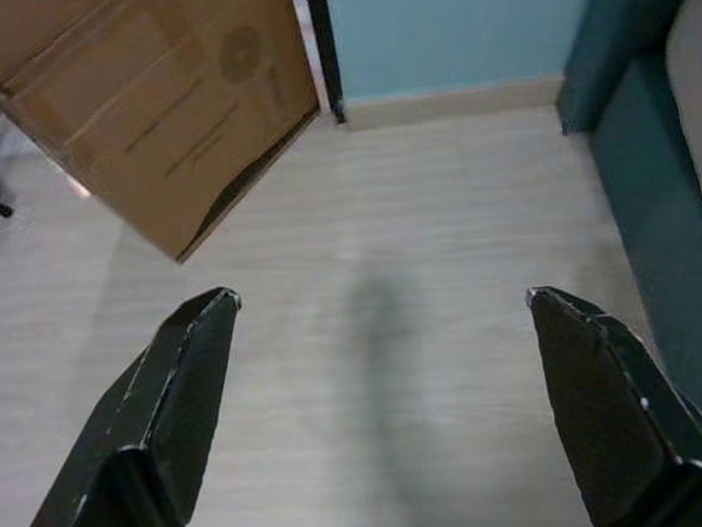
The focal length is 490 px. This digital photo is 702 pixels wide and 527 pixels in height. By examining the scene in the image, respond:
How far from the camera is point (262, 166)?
3.133ft

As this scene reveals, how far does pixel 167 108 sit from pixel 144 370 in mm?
699

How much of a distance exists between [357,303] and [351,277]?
0.163 ft

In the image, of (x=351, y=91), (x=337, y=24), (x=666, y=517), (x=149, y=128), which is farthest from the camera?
(x=351, y=91)

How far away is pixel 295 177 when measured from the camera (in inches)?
37.89

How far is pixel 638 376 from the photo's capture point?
73mm

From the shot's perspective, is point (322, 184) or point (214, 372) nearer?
point (214, 372)

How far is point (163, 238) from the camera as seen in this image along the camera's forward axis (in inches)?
33.09

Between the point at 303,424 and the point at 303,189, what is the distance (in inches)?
17.06

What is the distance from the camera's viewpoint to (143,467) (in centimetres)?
6.7

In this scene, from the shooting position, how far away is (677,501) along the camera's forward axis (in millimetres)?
66

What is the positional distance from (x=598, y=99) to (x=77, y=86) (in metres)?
0.796

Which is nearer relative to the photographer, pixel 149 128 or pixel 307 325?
pixel 149 128

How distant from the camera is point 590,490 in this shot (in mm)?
84

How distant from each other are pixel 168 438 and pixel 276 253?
837mm

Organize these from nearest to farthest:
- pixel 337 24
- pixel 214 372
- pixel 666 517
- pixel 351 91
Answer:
pixel 666 517
pixel 214 372
pixel 337 24
pixel 351 91

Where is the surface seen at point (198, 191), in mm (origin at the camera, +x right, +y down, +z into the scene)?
(-264, -125, 845)

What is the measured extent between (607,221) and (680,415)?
0.873 meters

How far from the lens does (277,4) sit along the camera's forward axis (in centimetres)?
74.4

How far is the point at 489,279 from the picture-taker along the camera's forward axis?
828 mm

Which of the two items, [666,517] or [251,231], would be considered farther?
[251,231]

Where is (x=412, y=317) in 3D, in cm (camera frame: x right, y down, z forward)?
(10.2, 8.9, 82.5)

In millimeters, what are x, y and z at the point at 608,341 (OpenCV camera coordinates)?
(41, 12, 79)
